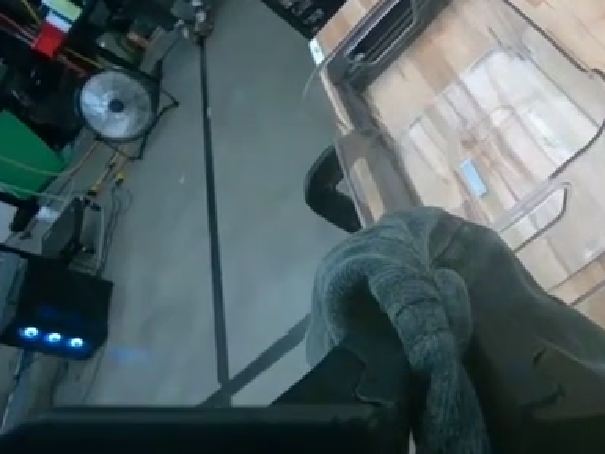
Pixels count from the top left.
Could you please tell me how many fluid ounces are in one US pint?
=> 16 US fluid ounces.
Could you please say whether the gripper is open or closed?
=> It looks closed on the fabric.
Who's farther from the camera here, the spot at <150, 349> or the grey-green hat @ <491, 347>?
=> the spot at <150, 349>
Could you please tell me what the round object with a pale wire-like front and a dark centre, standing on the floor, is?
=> It is a floor fan.
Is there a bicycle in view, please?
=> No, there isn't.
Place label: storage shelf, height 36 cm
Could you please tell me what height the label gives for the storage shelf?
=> The label gives a height of 36 cm.
